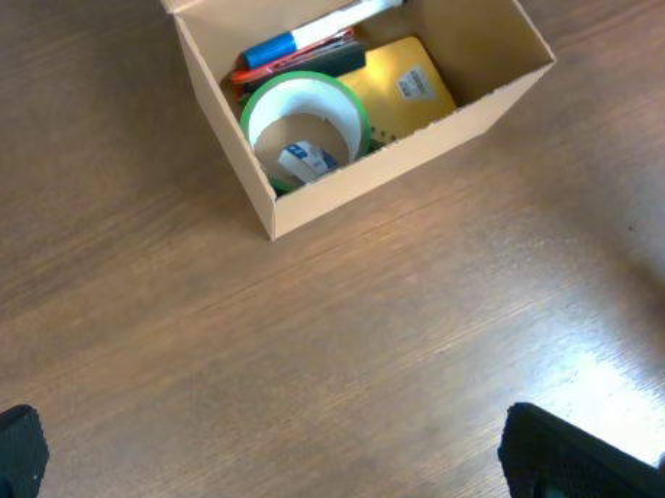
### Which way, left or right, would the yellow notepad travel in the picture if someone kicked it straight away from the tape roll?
right

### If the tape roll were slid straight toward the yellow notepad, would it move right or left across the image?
right

